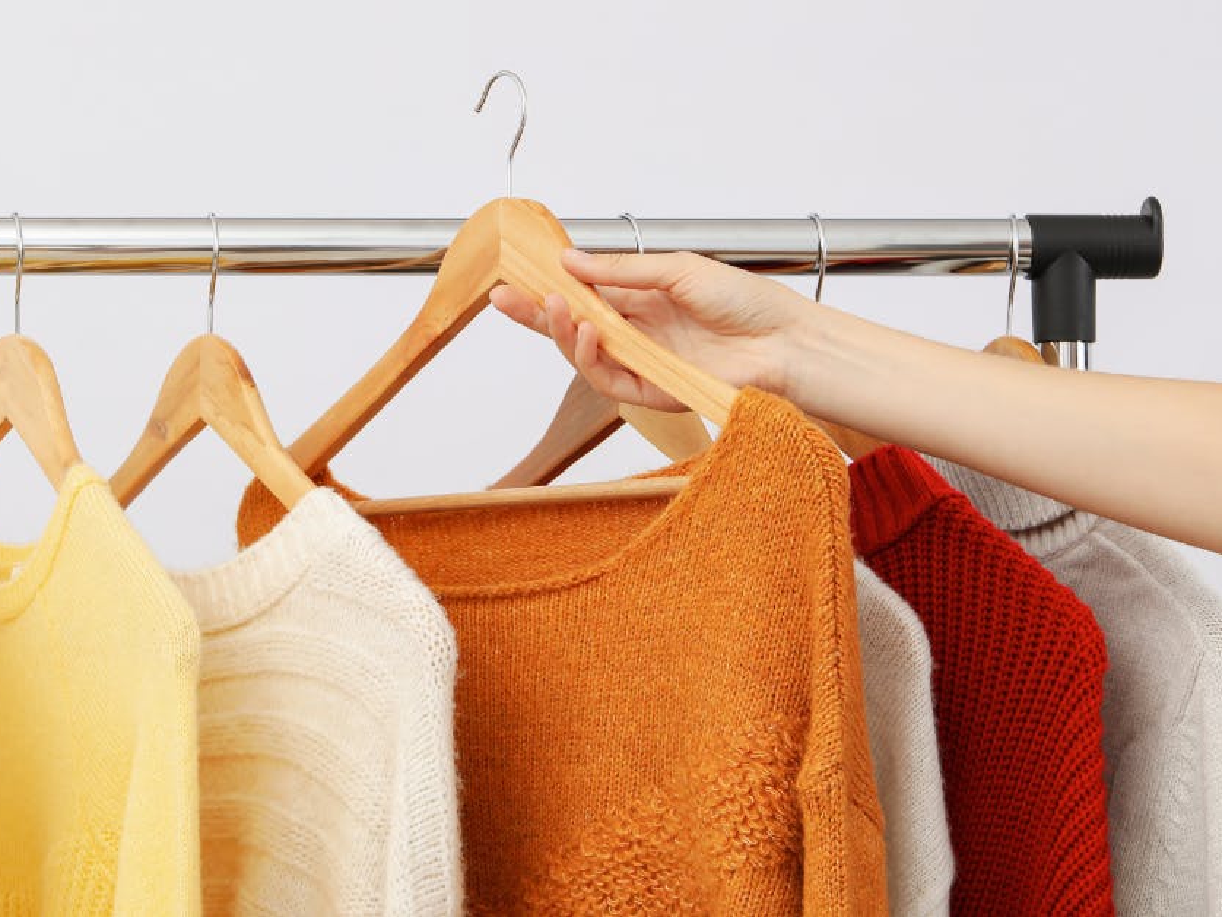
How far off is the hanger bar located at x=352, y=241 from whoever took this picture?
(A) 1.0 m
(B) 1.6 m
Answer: (B)
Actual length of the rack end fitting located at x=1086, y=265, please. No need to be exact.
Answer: 0.1 m
